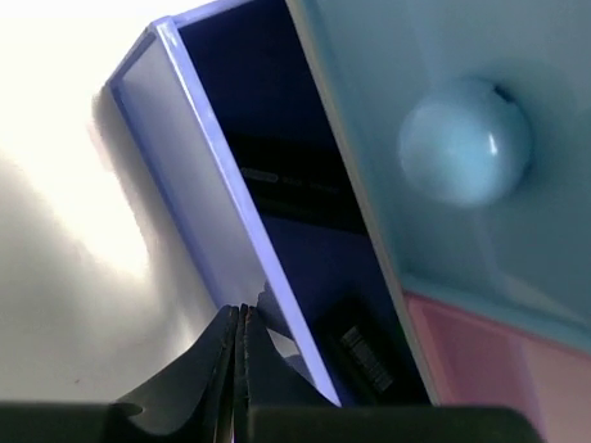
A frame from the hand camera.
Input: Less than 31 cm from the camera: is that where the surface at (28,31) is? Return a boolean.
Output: true
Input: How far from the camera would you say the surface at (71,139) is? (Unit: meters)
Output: 0.159 m
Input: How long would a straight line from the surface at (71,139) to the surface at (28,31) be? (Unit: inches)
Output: 1.3 in
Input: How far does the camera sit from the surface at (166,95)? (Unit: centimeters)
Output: 12.0 cm
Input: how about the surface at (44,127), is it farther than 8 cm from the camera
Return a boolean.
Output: true
